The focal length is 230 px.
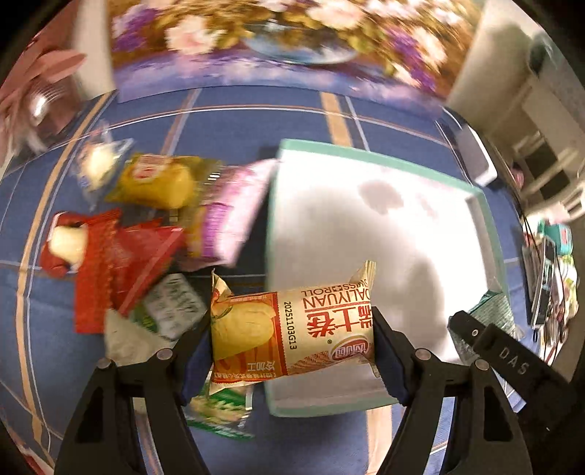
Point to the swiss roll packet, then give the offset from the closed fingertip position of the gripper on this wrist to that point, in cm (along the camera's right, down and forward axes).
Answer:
(293, 329), offset (0.1, -0.1, -3.9)

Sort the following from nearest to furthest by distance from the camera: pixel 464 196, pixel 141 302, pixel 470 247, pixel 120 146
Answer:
pixel 141 302 → pixel 120 146 → pixel 470 247 → pixel 464 196

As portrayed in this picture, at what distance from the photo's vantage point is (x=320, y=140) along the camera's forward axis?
0.809ft

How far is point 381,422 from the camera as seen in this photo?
0.489ft

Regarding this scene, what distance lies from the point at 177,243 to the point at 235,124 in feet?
0.602

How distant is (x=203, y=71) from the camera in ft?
0.787

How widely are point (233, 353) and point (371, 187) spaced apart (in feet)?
0.697

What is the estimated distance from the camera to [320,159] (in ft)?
0.713

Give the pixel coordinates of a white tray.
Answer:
(486, 219)

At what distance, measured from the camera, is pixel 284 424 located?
0.142 meters

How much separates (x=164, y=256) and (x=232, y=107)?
23.2 cm

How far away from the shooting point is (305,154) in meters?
0.211

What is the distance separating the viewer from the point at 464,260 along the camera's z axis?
218 mm

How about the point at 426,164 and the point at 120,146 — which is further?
the point at 426,164

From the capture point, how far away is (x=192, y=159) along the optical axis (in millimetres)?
170

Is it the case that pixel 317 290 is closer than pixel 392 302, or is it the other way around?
pixel 317 290

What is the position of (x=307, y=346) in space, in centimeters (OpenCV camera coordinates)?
(0.7, 4.0, 8.9)

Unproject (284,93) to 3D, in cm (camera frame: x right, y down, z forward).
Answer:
(-1.1, -23.5, 27.6)

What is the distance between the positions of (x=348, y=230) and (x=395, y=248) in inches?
2.09
